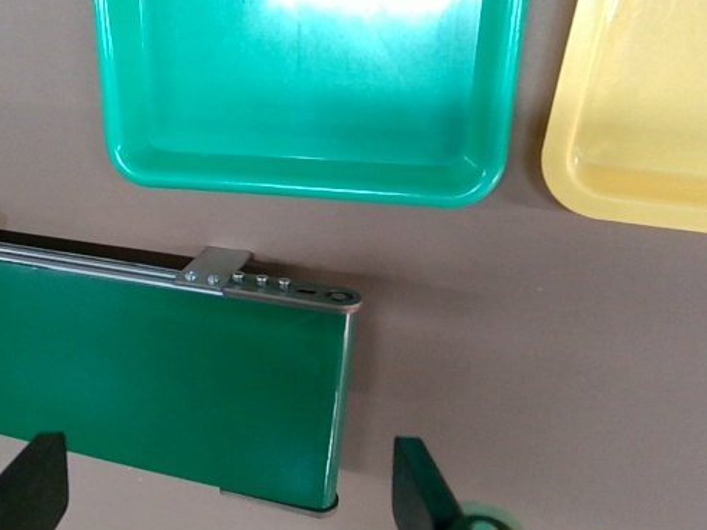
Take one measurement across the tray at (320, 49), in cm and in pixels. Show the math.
Actual span ≈ 24.7 cm
Opposite edges: (101, 54), (518, 54)
Span in pixels = 518 − 101 = 417 px
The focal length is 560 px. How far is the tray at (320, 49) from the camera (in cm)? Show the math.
Distance = focal length × actual span ÷ span in pixels = 560 × 24.7 ÷ 417 = 33.2 cm
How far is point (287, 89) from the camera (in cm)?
35.2
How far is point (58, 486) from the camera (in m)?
0.14
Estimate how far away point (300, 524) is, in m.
0.47
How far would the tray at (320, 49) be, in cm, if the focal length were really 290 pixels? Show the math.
Distance = focal length × actual span ÷ span in pixels = 290 × 24.7 ÷ 417 = 17.2 cm
